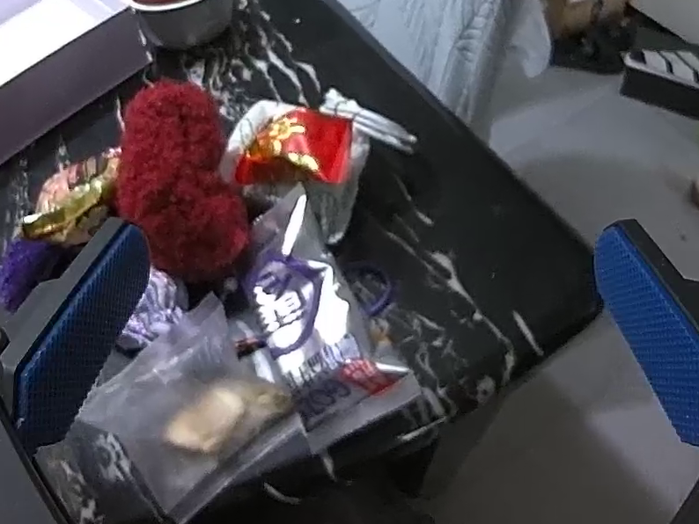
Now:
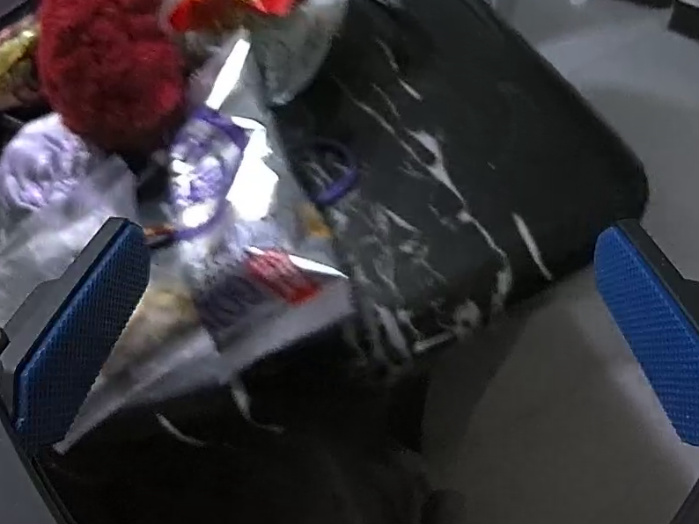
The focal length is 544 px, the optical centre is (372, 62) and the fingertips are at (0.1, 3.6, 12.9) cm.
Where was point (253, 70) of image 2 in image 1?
[312, 219]
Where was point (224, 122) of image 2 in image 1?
[298, 264]
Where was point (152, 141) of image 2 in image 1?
[225, 272]
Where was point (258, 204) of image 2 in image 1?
[338, 326]
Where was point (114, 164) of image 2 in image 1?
[208, 299]
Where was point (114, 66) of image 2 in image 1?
[198, 220]
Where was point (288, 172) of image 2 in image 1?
[353, 299]
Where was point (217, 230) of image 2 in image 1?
[309, 347]
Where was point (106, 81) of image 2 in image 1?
[193, 233]
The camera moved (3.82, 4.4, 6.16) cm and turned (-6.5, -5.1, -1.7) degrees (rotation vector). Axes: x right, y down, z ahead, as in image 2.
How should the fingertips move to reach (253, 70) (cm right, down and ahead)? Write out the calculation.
In image 1: (312, 219)
Lens distortion: small
Corrected for the turn = (312, 219) rotated by (6.5, 5.1, 1.7) degrees = (358, 152)
Parallax in x = 358 − 253 = 105 px
Pixels from centre = 358 − 372 = -14 px
Depth = (focal length × move right − pixels from centre × move ahead) ÷ parallax = (544 × 3.82 − (-14) × 6.16) ÷ 105 = (2078.08 − (-86.24)) ÷ 105 = 2164.32 ÷ 105 = 20.6 cm
Right of the camera = (x − centre x) × depth ÷ focal length = (253 − 372) × 20.6 ÷ 544 = -4.5 cm
Down from the camera = (y − centre y) × depth ÷ focal length = (70 − 62) × 20.6 ÷ 544 = 0.3 cm
Offset = (right, down, depth) − fingertips = (-4.5, 0.3, 20.6) − (0.1, 3.6, 12.9) = (-4.6, -3.3, 7.7) cm
Is that point where the fingertips would close? no
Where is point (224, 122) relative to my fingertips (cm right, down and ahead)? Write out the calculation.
In image 1: (298, 264)
Lens distortion: small
Corrected for the turn = (298, 264) rotated by (6.5, 5.1, 1.7) degrees = (344, 194)
Parallax in x = 344 − 224 = 120 px
Pixels from centre = 344 − 372 = -28 px
Depth = (focal length × move right − pixels from centre × move ahead) ÷ parallax = (544 × 3.82 − (-28) × 6.16) ÷ 120 = (2078.08 − (-172.48)) ÷ 120 = 2250.56 ÷ 120 = 18.8 cm
Right of the camera ≈ -5.3 cm
Down from the camera ≈ 2.2 cm
Offset = (right, down, depth) − fingertips = (-5.3, 2.2, 18.8) − (0.1, 3.6, 12.9) = (-5.4, -1.4, 5.9) cm
Is that point where the fingertips would close? no
